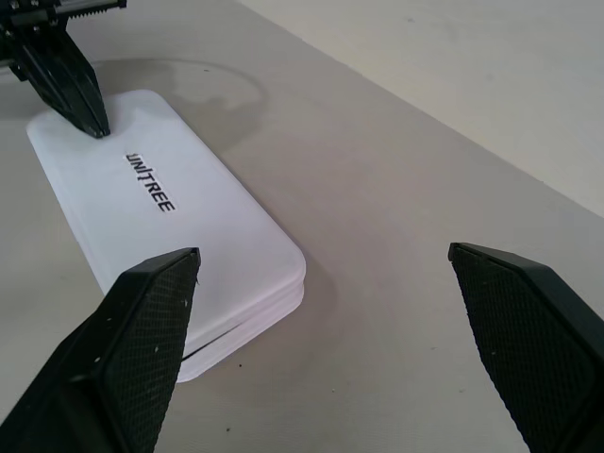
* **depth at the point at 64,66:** 22.3 cm.
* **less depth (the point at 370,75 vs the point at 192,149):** The point at 192,149.
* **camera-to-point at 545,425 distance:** 6.4 cm.
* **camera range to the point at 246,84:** 32.5 cm.
